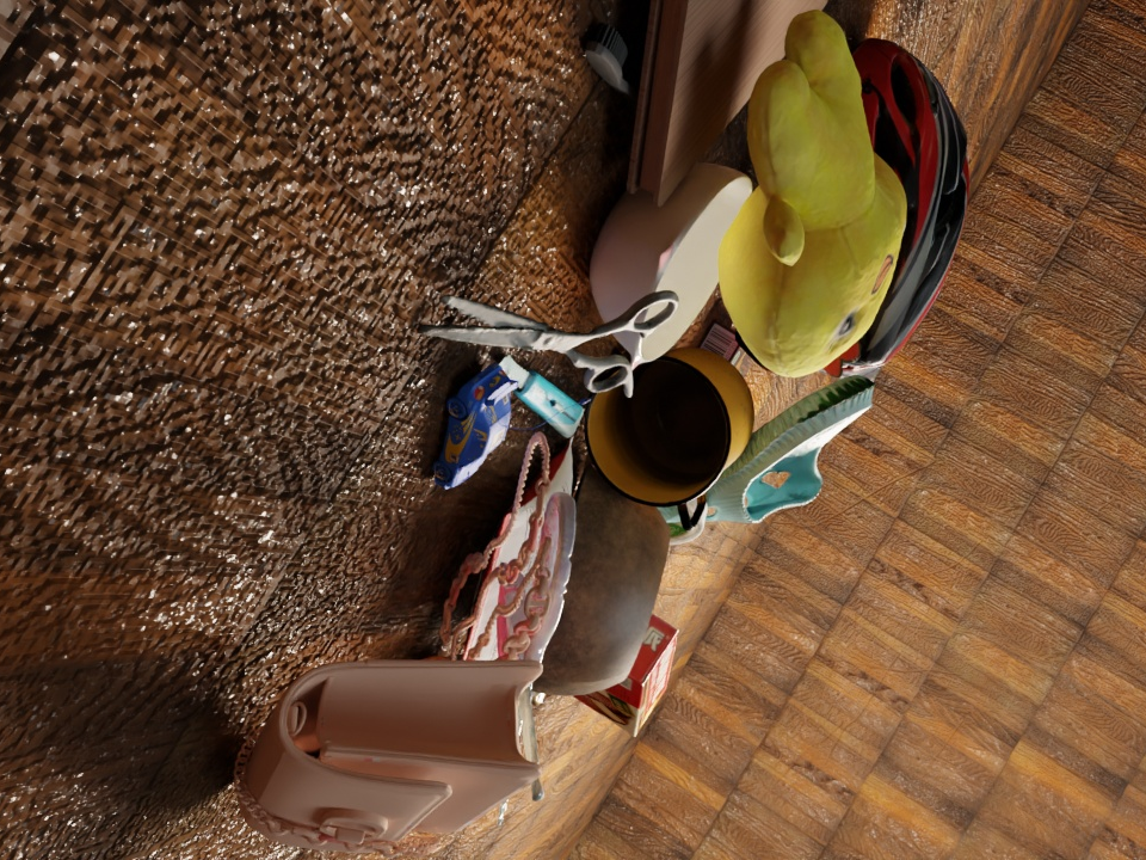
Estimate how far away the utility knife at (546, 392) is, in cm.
61.5
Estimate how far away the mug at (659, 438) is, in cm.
76.5
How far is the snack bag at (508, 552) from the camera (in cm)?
69.4
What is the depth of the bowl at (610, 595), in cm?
77.8
